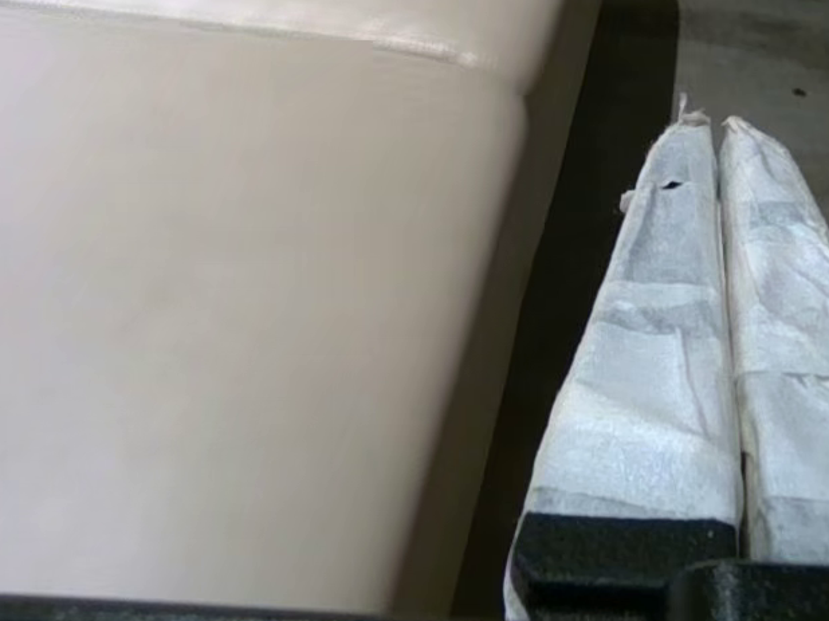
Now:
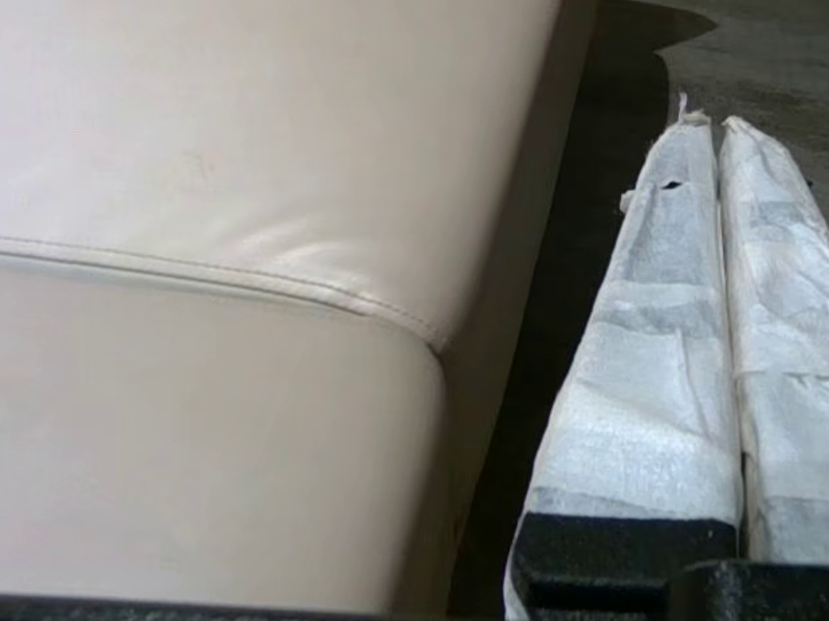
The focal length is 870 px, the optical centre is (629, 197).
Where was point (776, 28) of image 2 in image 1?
out of view
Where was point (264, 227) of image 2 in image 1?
[393, 10]
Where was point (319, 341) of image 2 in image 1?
[442, 74]
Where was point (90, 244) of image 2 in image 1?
[271, 17]
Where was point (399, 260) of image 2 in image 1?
[491, 33]
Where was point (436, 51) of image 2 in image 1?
out of view
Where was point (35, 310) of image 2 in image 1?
[242, 51]
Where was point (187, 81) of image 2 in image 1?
out of view
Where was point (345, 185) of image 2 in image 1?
out of view
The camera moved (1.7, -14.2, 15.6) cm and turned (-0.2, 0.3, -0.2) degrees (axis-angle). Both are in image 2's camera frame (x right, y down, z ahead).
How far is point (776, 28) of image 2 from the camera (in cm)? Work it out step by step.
Same point in image 1: out of view, so can't triangulate
Estimated depth ≈ 142.2 cm
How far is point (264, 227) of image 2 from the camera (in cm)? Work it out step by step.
Same point in image 1: (393, 10)
Lens distortion: small
Without the rotation = (393, 10) rotated by (0.2, -0.3, 0.2) degrees = (389, 6)
Disparity in y = 6 - 227 = -221 px
Pixels from centre = 6 - 197 = -191 px
Depth = (focal length × move down - pixels from centre × move ahead) / disparity = (870 × (-14.2) - (-191) × 15.6) / (-221) = (-12354 - (-2979.6)) / (-221) = -9374.4 / (-221) = 42.4 cm
